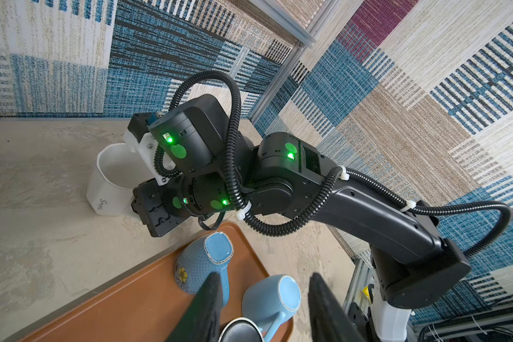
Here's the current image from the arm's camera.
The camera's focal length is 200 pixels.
[request] left or right: which way must the brown tray at x=126, y=320 shift to be centred horizontally in the frame?
[reply] Right.
[request] Across the image, toward the blue mug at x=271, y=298, which way does the brown tray at x=126, y=320 need to go? Left or right?
[reply] Right.
[request] If the gripper travels 30 centimeters the way it's pointing, do its fingertips stop short of the point level with the brown tray at x=126, y=320? Write 1 for yes and 0 for no.
[reply] 0
